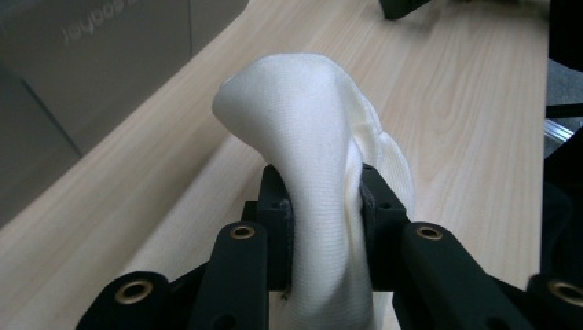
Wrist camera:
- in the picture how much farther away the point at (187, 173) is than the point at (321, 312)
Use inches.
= 2.3
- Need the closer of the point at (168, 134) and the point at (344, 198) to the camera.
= point at (344, 198)
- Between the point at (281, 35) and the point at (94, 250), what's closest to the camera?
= point at (94, 250)
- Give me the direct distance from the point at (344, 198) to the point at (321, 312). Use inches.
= 1.2
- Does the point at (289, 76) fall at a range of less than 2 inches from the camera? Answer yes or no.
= No
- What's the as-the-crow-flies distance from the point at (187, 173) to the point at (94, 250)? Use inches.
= 1.8
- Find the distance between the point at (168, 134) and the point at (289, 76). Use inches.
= 3.2
